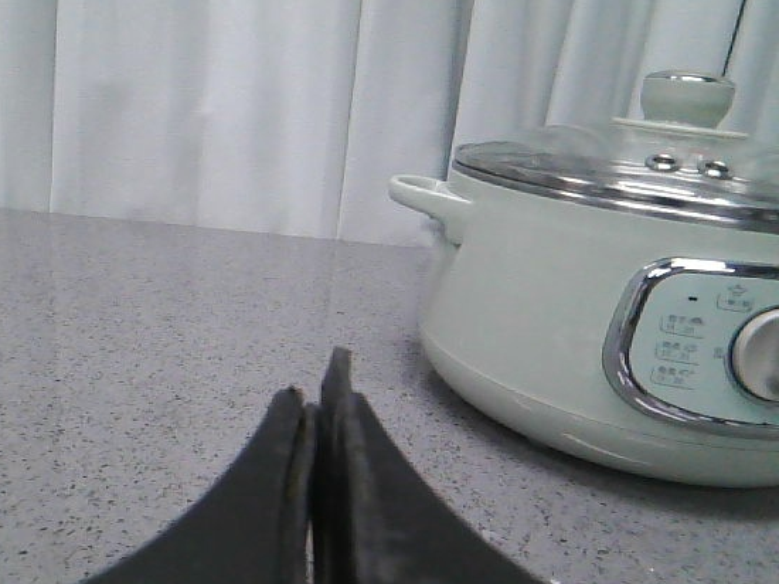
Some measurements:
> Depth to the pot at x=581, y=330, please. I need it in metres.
0.313
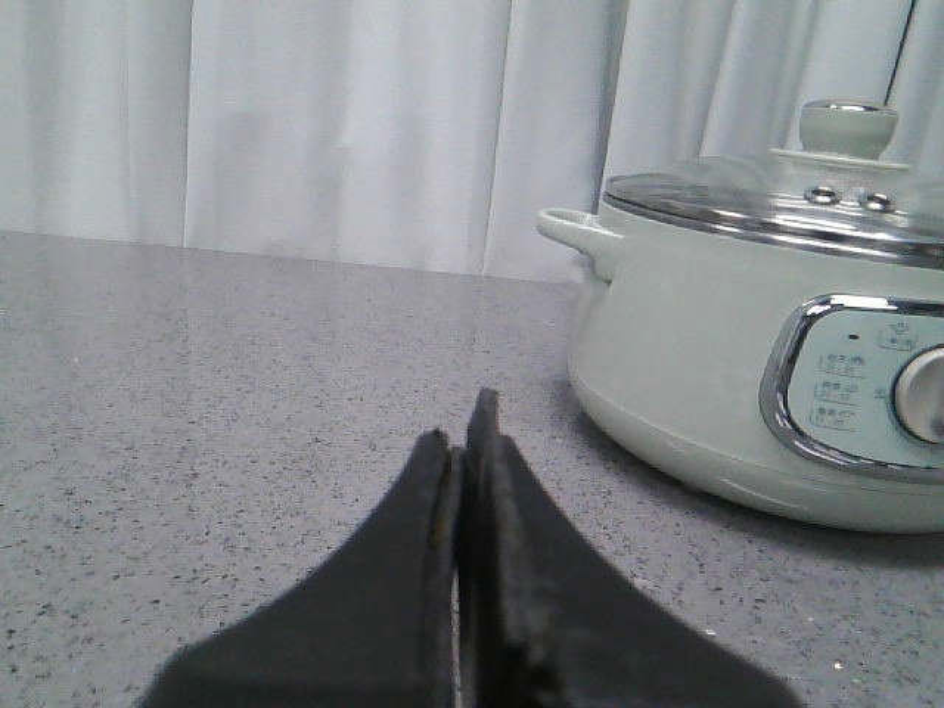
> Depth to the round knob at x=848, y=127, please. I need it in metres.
0.368
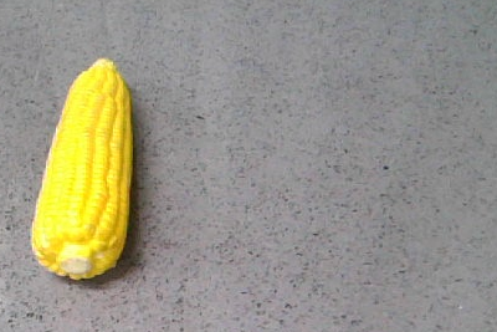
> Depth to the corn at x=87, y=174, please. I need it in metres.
0.330
